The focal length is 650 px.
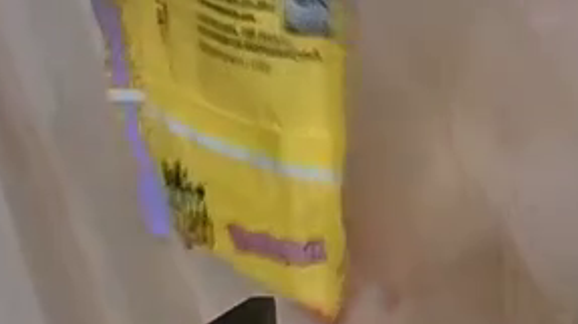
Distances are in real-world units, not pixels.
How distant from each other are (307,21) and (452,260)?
0.177 feet

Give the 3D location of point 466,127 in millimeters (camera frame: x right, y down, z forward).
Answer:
(35, -7, 128)

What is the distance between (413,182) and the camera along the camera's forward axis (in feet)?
0.45

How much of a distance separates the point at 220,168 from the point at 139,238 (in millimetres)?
71

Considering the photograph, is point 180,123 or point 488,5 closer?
point 488,5

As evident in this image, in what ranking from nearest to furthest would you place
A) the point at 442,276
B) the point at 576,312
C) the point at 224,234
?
the point at 576,312, the point at 442,276, the point at 224,234

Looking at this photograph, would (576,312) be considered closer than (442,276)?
Yes

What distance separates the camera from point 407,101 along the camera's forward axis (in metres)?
0.14

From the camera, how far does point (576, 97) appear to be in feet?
0.37

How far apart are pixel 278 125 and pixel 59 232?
139mm

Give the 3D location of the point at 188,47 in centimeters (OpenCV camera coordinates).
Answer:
(-1.9, -2.3, 13.9)

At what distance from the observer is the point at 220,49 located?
0.434ft

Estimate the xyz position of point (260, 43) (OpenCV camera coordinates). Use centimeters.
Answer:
(-0.5, -2.1, 12.5)

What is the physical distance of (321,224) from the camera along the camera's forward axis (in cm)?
13.4

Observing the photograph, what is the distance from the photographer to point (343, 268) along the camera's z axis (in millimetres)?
140

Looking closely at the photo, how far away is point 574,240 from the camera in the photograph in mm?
110

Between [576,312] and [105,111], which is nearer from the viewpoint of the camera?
[576,312]

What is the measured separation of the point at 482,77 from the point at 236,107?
0.05 metres

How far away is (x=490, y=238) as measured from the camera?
12.3 cm

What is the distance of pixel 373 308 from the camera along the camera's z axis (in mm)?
142

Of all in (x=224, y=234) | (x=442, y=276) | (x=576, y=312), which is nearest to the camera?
(x=576, y=312)

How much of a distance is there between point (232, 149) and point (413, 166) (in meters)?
0.04
